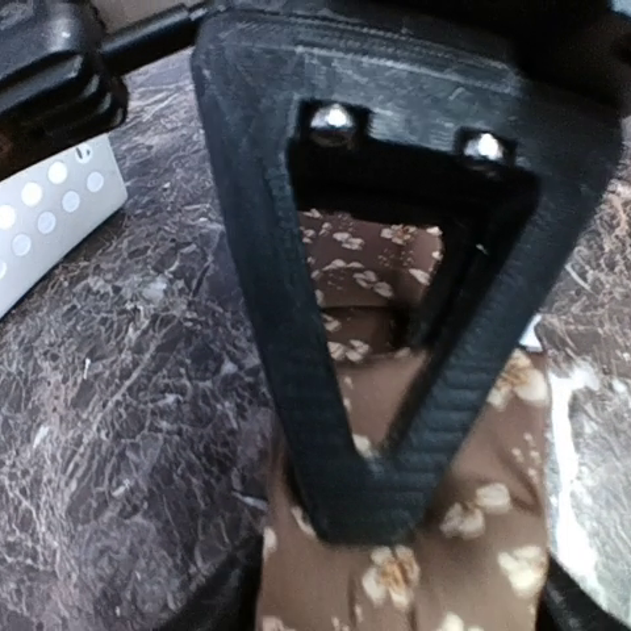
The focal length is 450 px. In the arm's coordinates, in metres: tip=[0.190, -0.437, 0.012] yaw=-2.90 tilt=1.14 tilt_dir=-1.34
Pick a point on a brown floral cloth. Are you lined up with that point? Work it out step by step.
Brown floral cloth: pixel (469, 572)
Going straight down, the gripper lands at: (388, 556)
Gap right in the image ≈ 0.011 m
Gap up in the image ≈ -0.010 m
Image right, in the arm's axes = (cos(yaw), sin(yaw)) = (cos(-2.90), sin(-2.90)) = (-0.971, -0.239)
Image up, in the arm's axes = (-sin(yaw), cos(yaw)) = (0.239, -0.971)
Move = gap right * image right + gap up * image up = 0.011 * (-0.971, -0.239) + (-0.010) * (0.239, -0.971) = (-0.013, 0.007) m
Goal = tip + move = (0.190, -0.437) + (-0.013, 0.007) = (0.177, -0.430) m
Distance to move = sqrt((-0.013)^2 + 0.007^2) = 0.015 m
Lined up (within 0.02 m)? 0.015 < 0.02, so yes
